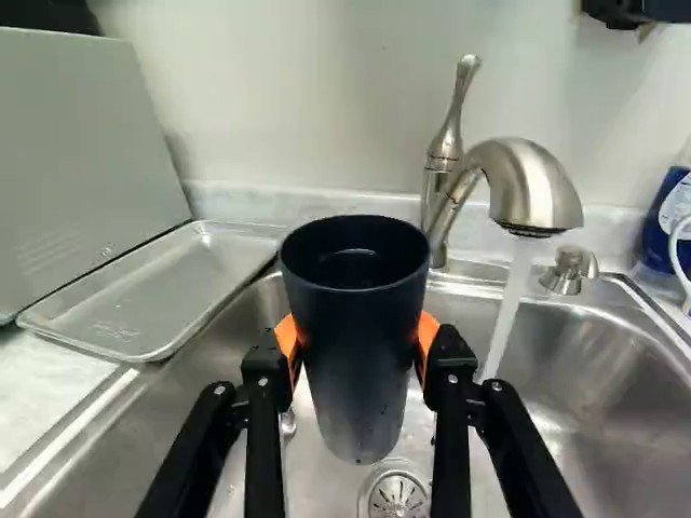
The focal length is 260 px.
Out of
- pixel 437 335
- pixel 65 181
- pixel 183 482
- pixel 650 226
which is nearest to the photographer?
pixel 183 482

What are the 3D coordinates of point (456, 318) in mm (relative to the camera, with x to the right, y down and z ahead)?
(155, 77, 398)

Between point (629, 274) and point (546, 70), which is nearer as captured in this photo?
point (546, 70)

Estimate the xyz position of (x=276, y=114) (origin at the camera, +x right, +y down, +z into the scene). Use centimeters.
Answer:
(-13.9, -27.2, 45.4)

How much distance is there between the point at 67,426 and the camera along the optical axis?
8.43 inches

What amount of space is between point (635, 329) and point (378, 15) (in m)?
0.536

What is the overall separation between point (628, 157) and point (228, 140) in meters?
0.669

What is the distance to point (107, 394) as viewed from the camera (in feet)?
0.791

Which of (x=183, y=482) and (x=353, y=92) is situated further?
(x=353, y=92)

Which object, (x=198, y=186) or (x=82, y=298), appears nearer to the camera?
(x=82, y=298)

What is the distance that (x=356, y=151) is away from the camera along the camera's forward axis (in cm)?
45.6

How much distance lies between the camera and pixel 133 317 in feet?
1.085

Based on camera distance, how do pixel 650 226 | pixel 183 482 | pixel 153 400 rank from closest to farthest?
pixel 183 482 < pixel 153 400 < pixel 650 226

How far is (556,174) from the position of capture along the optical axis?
0.159 meters

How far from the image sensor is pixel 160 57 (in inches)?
17.60

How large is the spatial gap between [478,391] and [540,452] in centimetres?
3.3

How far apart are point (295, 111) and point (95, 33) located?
0.302 m

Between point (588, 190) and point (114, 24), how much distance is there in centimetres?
85.7

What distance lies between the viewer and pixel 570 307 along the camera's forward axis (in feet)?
1.149

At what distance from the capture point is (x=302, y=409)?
1.420ft

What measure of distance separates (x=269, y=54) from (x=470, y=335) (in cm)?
54.9

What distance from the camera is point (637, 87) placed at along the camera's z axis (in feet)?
1.079

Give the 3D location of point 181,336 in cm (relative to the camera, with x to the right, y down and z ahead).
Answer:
(-19.0, 7.4, 28.1)
